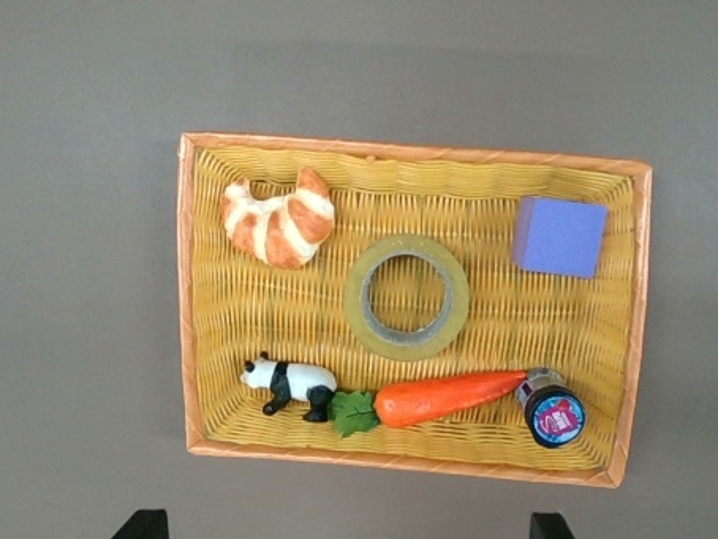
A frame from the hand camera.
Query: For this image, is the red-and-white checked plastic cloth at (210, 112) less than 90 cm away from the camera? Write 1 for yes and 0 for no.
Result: This image doesn't seem to have a red-and-white checked plastic cloth in it.
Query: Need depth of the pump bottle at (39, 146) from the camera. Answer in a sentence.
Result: This photo doesn't show any pump bottle.
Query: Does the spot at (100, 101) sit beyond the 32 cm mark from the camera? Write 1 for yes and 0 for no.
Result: 1
